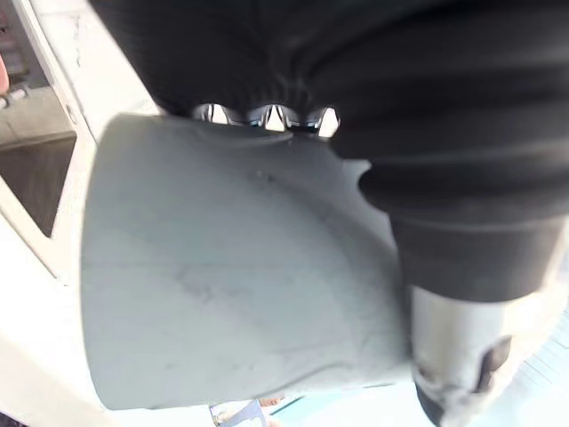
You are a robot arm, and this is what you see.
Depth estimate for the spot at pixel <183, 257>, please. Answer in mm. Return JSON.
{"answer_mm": 70}
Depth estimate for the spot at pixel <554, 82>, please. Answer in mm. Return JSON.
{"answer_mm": 41}
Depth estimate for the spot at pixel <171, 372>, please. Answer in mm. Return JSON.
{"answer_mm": 70}
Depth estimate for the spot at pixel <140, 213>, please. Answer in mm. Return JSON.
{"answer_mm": 69}
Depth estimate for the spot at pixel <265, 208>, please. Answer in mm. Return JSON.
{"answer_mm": 74}
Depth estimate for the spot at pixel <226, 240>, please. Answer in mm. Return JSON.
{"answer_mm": 72}
